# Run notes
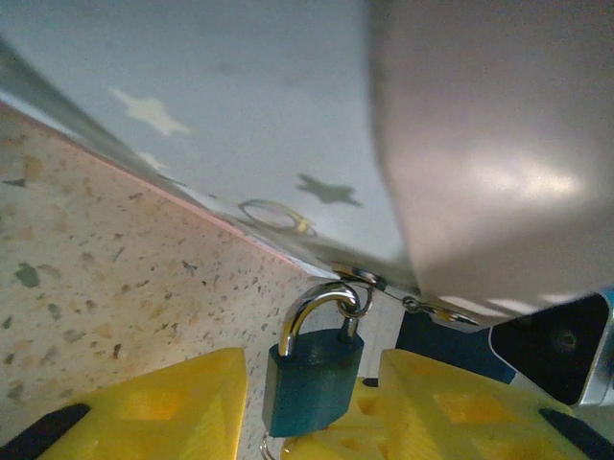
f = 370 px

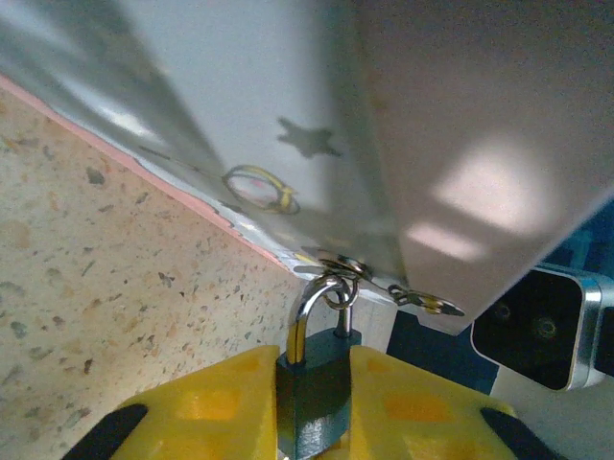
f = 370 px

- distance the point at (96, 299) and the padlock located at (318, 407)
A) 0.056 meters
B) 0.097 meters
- A) 0.056 meters
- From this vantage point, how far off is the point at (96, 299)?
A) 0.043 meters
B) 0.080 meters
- B) 0.080 meters
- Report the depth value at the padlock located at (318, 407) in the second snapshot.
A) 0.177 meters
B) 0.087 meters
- B) 0.087 meters
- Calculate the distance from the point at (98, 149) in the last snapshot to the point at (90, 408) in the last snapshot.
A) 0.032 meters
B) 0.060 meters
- B) 0.060 meters
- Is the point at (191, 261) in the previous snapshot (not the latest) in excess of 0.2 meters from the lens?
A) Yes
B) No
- B) No
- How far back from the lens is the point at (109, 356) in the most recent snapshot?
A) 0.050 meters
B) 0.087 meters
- B) 0.087 meters
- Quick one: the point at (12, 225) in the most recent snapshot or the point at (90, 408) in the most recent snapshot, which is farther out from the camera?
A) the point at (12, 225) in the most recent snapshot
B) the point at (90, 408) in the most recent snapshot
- B) the point at (90, 408) in the most recent snapshot
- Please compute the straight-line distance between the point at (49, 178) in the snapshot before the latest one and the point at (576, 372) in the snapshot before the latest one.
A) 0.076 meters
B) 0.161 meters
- B) 0.161 meters
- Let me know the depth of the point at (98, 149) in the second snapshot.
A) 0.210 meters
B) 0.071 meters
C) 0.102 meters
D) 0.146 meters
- B) 0.071 meters
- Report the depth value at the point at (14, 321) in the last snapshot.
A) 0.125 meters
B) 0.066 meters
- B) 0.066 meters
